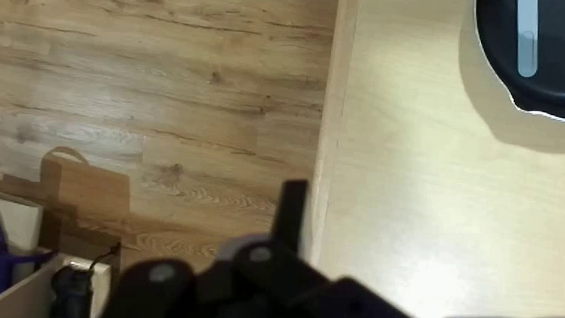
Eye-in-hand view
Which one is more in the foreground, the spot at column 96, row 273 or the pale translucent measuring spoon at column 527, row 2? -> the pale translucent measuring spoon at column 527, row 2
How far is the spot at column 554, row 78 from where the picture was taken? A rough figure will do. -> 525 millimetres
Can you tell how far the spot at column 354, row 10 is from the camera? A rough figure will do. -> 576 millimetres
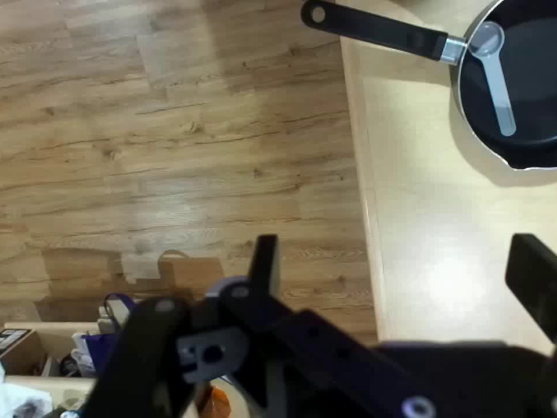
Which one is more in the foreground, the spot at column 549, row 189 or the spot at column 43, row 234? -> the spot at column 549, row 189
How far is the spot at column 467, row 305 from where the picture was taken? A rough figure will do. -> 646 millimetres
Can you tell how far the spot at column 449, row 79 is from the camera? A rough figure will do. -> 535 millimetres
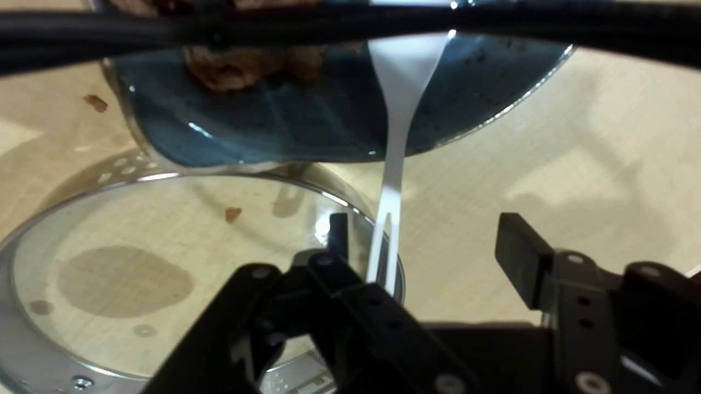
Which one is more in the foreground, the spot at column 407, row 294 or the bowl at column 263, row 131? -> the bowl at column 263, row 131
How far is the spot at column 573, row 167 from where the picture was taken? A rough figure will do. -> 247 millimetres
Can you tell how far the spot at column 47, row 156 is from the camera? A rough figure will do. -> 170 millimetres
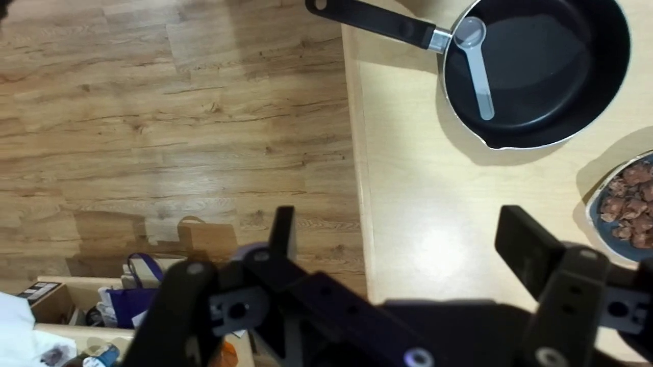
Which one is more in the foreground, the spot at column 257, row 226 or the pot at column 541, row 67? -> the pot at column 541, row 67
How far is the pale spoon at column 480, row 77 from where the picture was taken? A rough figure will do. -> 531 millimetres
Can you tell how far the spot at column 467, row 27 is from the camera? A rough figure will do. -> 510 millimetres
